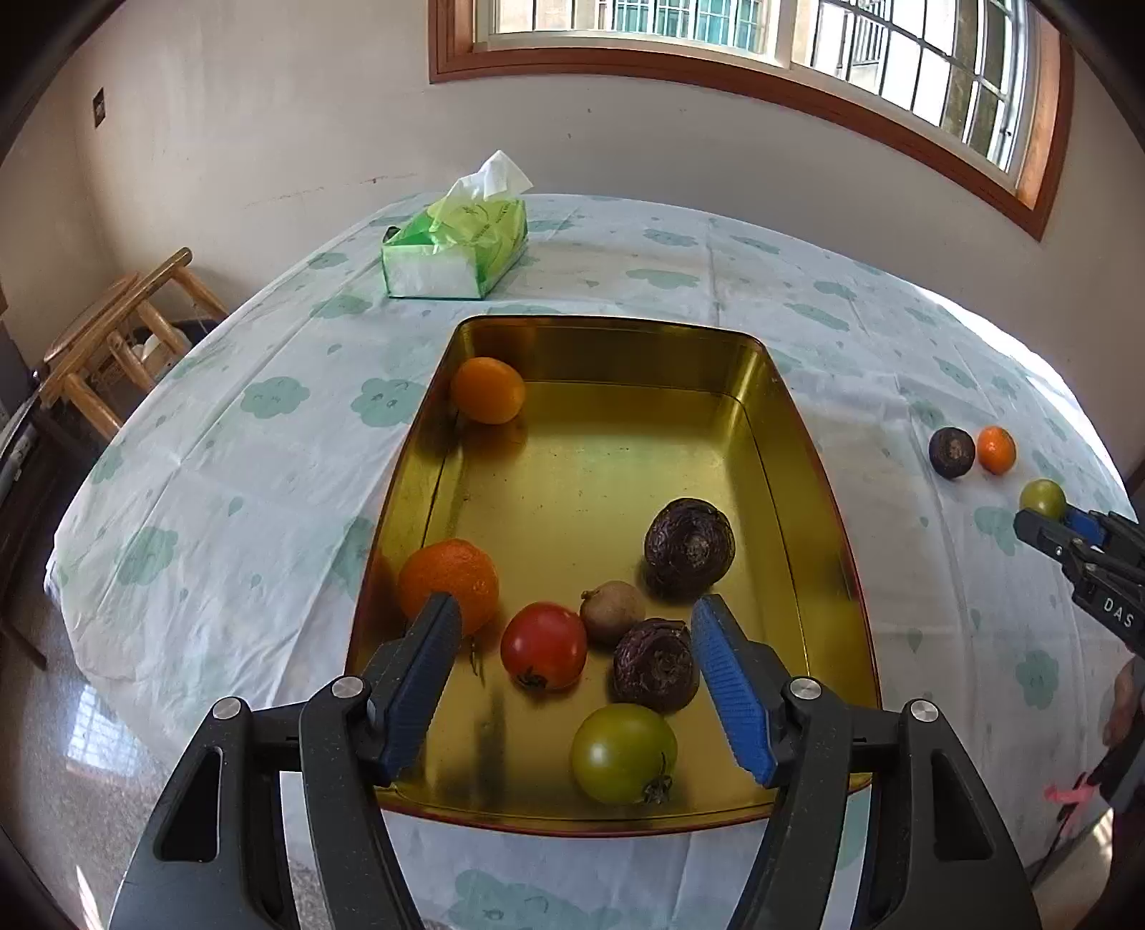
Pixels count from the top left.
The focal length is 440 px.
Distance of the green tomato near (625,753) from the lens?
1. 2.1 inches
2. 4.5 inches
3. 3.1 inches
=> 2
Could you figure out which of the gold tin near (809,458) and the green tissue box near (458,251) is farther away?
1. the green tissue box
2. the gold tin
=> 1
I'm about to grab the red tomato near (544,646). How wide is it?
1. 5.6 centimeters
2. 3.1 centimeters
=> 2
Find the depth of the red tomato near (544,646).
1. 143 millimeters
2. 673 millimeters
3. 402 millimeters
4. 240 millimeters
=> 1
